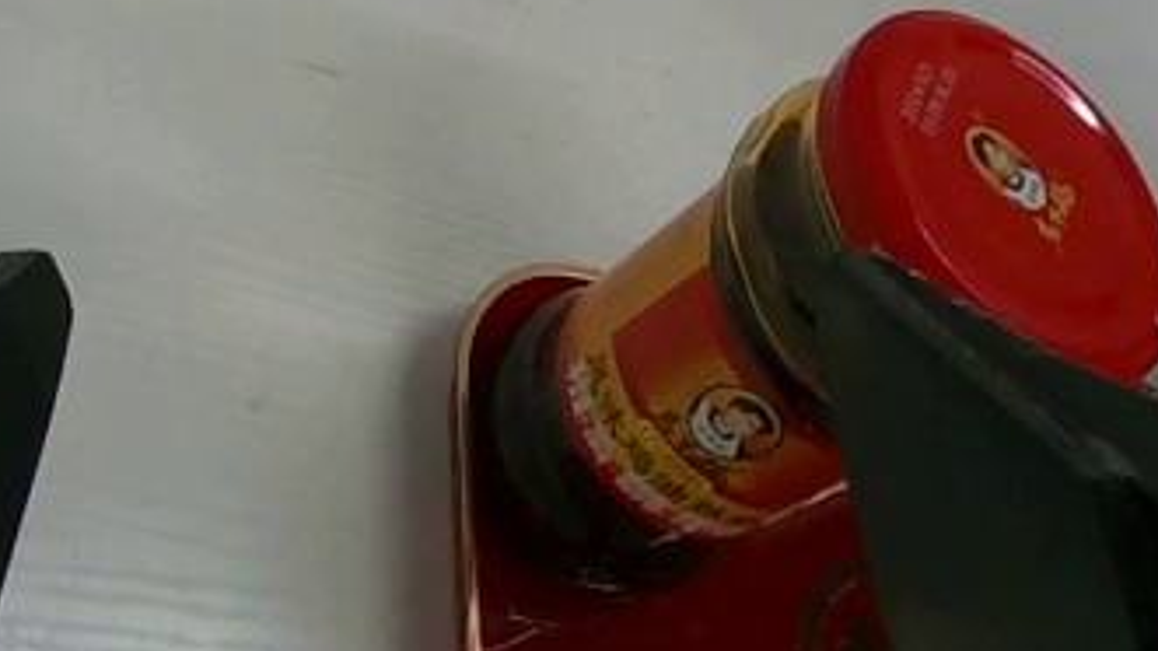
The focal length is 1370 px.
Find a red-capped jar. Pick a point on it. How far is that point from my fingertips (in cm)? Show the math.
Where the fingertips would meet: pixel (434, 283), depth ~ 14.9 cm
Red-capped jar: pixel (655, 428), depth ~ 24.1 cm
Forward = object depth - fingertip depth = 24.1 - 14.9 = 9.2 cm
Right of the fingertips ~ 3.6 cm
Down from the fingertips ~ 3.6 cm
Distance = sqrt(forward**2 + right**2 + down**2) = sqrt(9.2**2 + 3.6**2 + 3.6**2) = 10.5 cm
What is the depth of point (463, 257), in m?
0.33
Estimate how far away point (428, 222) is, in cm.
32.7
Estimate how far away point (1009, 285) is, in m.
0.19
